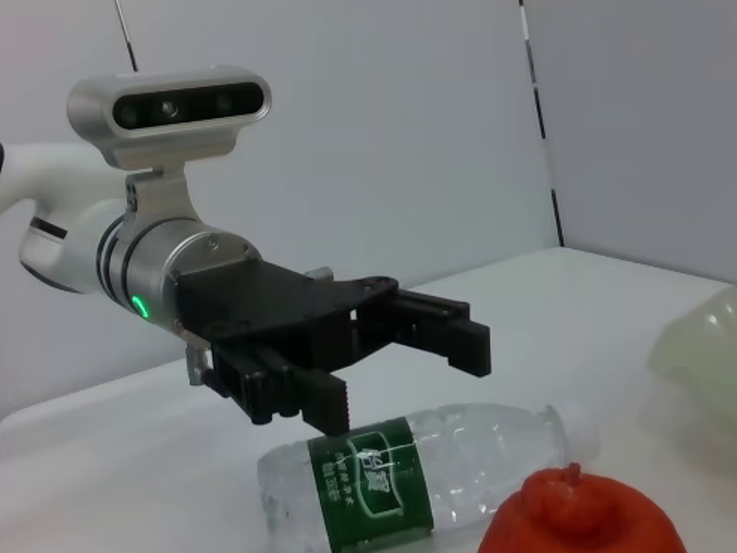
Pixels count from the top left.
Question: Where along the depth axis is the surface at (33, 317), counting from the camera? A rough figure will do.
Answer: About 85 cm.

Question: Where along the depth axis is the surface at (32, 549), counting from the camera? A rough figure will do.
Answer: About 57 cm.

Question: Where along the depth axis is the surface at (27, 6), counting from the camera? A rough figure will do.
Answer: About 79 cm.

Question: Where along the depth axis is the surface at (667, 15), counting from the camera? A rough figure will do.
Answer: About 74 cm.

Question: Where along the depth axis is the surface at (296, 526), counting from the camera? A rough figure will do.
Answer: About 48 cm.

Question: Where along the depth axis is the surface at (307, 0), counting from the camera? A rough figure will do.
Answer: About 87 cm.

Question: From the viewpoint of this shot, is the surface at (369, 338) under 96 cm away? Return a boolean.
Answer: True

